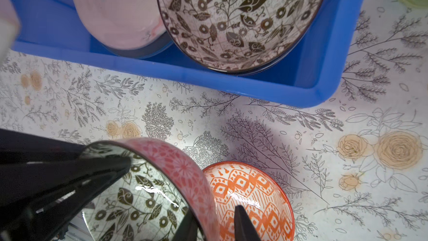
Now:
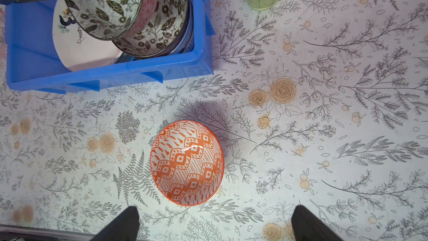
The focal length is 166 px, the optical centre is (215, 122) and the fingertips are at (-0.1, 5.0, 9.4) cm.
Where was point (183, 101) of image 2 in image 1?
[238, 115]
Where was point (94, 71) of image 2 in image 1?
[129, 63]
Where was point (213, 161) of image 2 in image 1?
[265, 210]
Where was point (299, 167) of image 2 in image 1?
out of view
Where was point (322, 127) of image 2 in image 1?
out of view
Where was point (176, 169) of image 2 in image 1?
[214, 200]
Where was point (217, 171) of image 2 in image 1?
[269, 227]
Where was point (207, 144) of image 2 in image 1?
[264, 187]
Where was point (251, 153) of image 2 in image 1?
[317, 214]
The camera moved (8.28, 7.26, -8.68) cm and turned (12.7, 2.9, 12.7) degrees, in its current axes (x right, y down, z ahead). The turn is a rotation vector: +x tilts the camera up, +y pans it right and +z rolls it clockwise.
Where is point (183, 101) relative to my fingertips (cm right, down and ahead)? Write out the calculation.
Same point in image 1: (238, 115)
Lens distortion: small
Without the rotation = (238, 115) rotated by (-12.7, -2.9, -12.7) degrees = (232, 148)
Disparity in x = 232 - 183 = 49 px
Pixels from centre = 232 - 215 = 17 px
Depth = (focal length × move right - pixels from centre × move ahead) / disparity = (166 × 8.28 - 17 × (-8.68)) / 49 = (1374.48 - (-147.56)) / 49 = 1522.04 / 49 = 31.1 cm
Right of the camera ≈ -6.1 cm
Down from the camera ≈ -3.7 cm
From the fingertips = (right, down, depth) - fingertips = (-6.1, -3.7, 31.1) - (-0.1, 5.0, 9.4) = (-6.0, -8.7, 21.7) cm
Between the fingers? no
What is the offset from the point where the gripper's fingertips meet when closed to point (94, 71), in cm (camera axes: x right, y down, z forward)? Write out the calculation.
Same point in image 1: (129, 63)
Lens distortion: small
Without the rotation = (129, 63) rotated by (-12.7, -2.9, -12.7) degrees = (115, 121)
Disparity in y = 121 - 71 = 50 px
Pixels from centre = 121 - 122 = -1 px
Depth = (focal length × move down - pixels from centre × move ahead) / disparity = (166 × 7.26 - (-1) × (-8.68)) / 50 = (1205.16 - 8.68) / 50 = 1196.48 / 50 = 23.9 cm
Right of the camera ≈ -17.6 cm
Down from the camera ≈ -6.9 cm
From the fingertips = (right, down, depth) - fingertips = (-17.6, -6.9, 23.9) - (-0.1, 5.0, 9.4) = (-17.5, -11.9, 14.5) cm
Between the fingers? no
